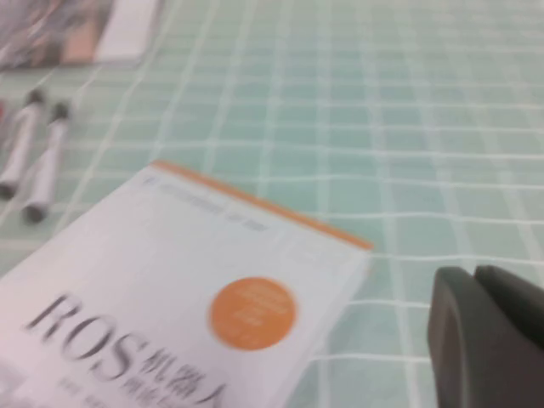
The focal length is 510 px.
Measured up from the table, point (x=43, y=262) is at 15 millimetres.
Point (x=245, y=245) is 16 millimetres above the table.
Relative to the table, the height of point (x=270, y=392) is 15 millimetres.
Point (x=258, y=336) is 16 millimetres above the table.
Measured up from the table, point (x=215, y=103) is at 0 millimetres.
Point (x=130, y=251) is 15 millimetres above the table.
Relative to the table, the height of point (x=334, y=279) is 15 millimetres.
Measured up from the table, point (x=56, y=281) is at 15 millimetres.
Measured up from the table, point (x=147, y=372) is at 16 millimetres.
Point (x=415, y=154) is 0 millimetres above the table.
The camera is 264 millimetres above the table.
